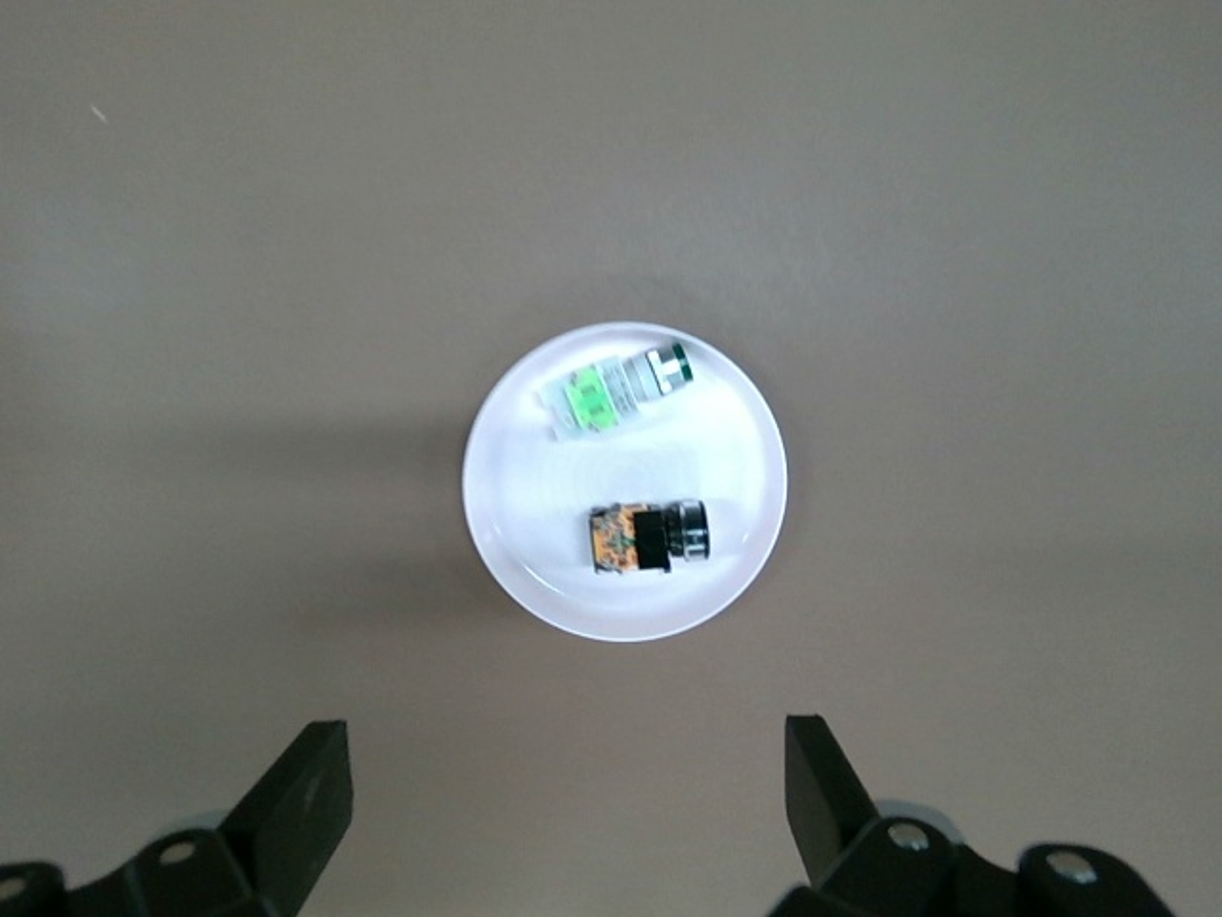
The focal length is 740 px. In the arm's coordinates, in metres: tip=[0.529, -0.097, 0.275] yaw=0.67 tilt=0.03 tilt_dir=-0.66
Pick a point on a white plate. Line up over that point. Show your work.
White plate: pixel (707, 444)
Where the gripper would land: (589, 494)
Gap right in the picture ≈ 0.070 m
Gap up in the picture ≈ 0.029 m
Picture right, in the arm's axes = (cos(yaw), sin(yaw)) = (cos(0.67), sin(0.67)) = (0.784, 0.621)
Picture up, in the arm's axes = (-sin(yaw), cos(yaw)) = (-0.621, 0.784)
Move = gap right · picture right + gap up · picture up = 0.070 · (0.784, 0.621) + 0.029 · (-0.621, 0.784) = (0.037, 0.066) m
Goal = tip + move = (0.529, -0.097) + (0.037, 0.066) = (0.566, -0.031) m
Length of the move = √(0.037² + 0.066²) = 0.076 m
Already lined up (within 0.02 m)? 0.076 ≥ 0.02, so no
